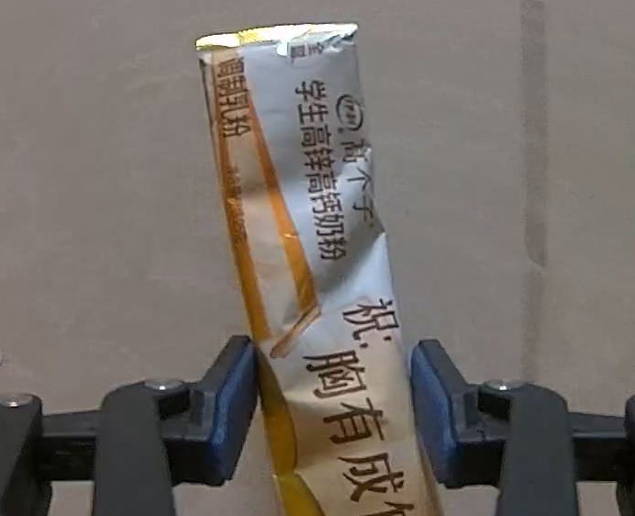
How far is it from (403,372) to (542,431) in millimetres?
43

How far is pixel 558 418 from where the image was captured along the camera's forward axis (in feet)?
0.303

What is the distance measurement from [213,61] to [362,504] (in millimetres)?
91

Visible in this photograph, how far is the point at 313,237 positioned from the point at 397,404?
36 millimetres

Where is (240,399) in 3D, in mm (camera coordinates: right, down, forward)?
(-14, 26, 121)

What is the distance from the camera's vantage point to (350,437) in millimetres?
128

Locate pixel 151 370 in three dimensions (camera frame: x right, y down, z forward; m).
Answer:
(-0.050, 0.035, 0.202)

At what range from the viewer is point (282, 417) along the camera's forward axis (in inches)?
5.05

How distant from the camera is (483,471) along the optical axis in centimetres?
10.5

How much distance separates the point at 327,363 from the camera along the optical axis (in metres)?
0.127

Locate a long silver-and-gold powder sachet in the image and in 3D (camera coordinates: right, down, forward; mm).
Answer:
(313, 255), at (-1, 0, 125)

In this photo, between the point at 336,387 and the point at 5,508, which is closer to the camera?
the point at 5,508

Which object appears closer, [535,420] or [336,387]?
[535,420]

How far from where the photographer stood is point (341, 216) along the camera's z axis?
12.5 cm

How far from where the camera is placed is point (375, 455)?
129mm

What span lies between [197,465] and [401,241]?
0.111 meters

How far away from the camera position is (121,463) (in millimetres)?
83
